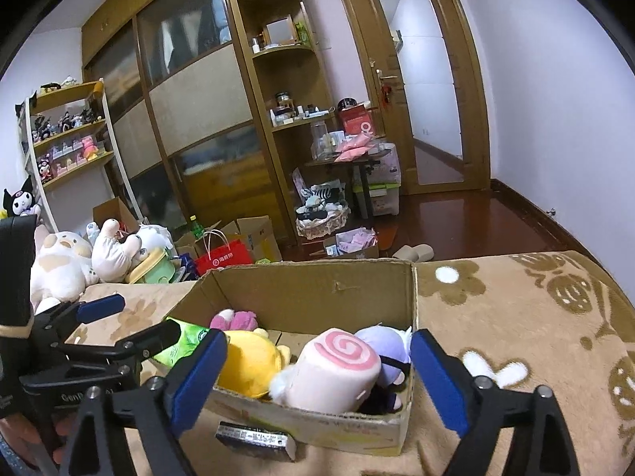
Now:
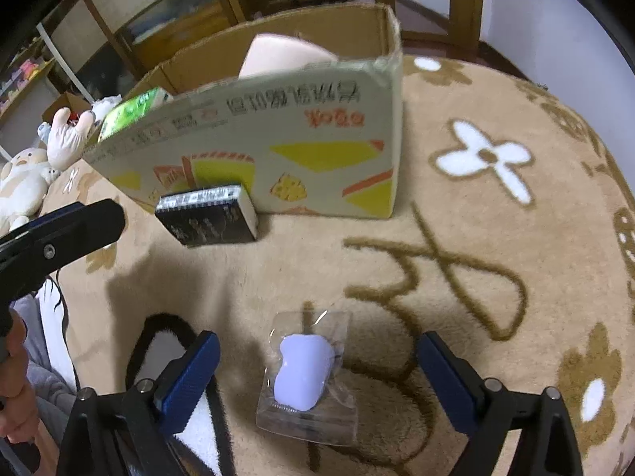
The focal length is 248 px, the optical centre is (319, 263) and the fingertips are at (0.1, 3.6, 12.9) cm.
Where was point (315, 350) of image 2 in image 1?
out of view
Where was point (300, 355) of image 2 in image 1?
out of view
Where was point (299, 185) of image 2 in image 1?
[332, 442]
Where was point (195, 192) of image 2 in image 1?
[250, 430]
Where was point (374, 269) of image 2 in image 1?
out of view
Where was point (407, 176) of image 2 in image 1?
[417, 417]
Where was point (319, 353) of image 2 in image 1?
out of view
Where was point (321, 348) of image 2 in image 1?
out of view
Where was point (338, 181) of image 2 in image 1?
[361, 445]
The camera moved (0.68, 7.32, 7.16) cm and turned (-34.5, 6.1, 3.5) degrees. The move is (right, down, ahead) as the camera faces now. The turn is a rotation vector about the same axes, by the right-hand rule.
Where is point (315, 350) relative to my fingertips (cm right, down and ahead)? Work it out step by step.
Same point in image 1: out of view, so can't triangulate
Estimated depth ≈ 12.4 cm
Right of the camera ≈ -0.2 cm
Down from the camera ≈ 4.6 cm
From the fingertips = (right, down, depth) - fingertips = (-0.2, 4.6, 12.4) - (0.1, 3.6, 12.9) = (-0.3, 1.0, -0.5) cm
Between the fingers? yes
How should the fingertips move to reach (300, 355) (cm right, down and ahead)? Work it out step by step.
Same point in image 1: out of view, so can't triangulate
Estimated depth ≈ 12.4 cm
Right of the camera ≈ -1.0 cm
Down from the camera ≈ 4.8 cm
From the fingertips = (right, down, depth) - fingertips = (-1.0, 4.8, 12.4) - (0.1, 3.6, 12.9) = (-1.1, 1.2, -0.5) cm
Between the fingers? yes
